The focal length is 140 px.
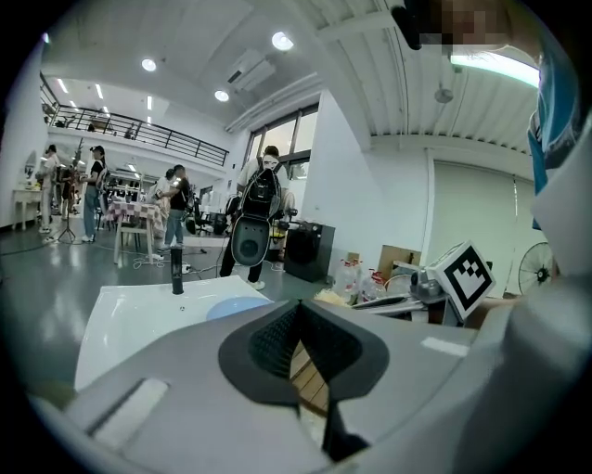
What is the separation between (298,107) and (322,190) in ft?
10.07

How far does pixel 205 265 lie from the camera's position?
1807 mm

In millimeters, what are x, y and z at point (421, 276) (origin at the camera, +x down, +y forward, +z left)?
(56, 150, -171)

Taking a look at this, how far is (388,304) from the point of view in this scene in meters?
0.17

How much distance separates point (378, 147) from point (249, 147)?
15.798ft

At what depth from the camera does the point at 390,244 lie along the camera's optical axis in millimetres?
1954

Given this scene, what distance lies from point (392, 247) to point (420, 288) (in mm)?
2231

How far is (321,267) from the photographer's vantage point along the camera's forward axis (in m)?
2.06

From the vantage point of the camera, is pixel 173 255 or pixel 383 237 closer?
pixel 173 255

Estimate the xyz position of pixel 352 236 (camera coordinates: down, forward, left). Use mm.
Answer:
(-14, 2318, -967)

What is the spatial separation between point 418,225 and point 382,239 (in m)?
0.58

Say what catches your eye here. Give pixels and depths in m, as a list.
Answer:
- plate [238,305]: 0.417 m

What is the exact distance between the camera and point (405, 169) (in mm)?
1747

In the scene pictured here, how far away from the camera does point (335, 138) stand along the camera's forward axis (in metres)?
2.46

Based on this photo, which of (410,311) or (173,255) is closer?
(410,311)

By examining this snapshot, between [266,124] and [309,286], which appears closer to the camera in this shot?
[309,286]

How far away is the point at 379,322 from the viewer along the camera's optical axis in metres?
0.07

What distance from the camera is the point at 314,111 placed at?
3.09 metres
